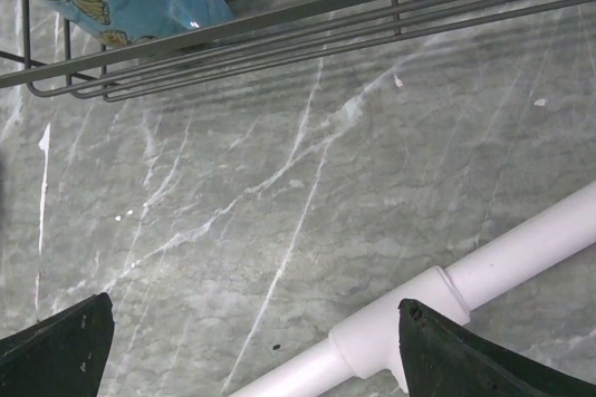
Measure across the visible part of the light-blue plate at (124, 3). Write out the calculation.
Physical size ~ 9.2 cm
Edge pixels: (63, 14), (232, 14)
Apparent size = 232 - 63 = 169 px
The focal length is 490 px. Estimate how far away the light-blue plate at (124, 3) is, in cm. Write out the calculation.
Distance from the camera = focal length * physical size / apparent size = 490 * 9.2 / 169 = 26.7 cm
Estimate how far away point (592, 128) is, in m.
0.250
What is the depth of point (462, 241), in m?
0.269
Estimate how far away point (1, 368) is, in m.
0.089
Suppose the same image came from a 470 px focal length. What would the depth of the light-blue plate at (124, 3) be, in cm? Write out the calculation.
Distance from the camera = focal length * physical size / apparent size = 470 * 9.2 / 169 = 25.6 cm
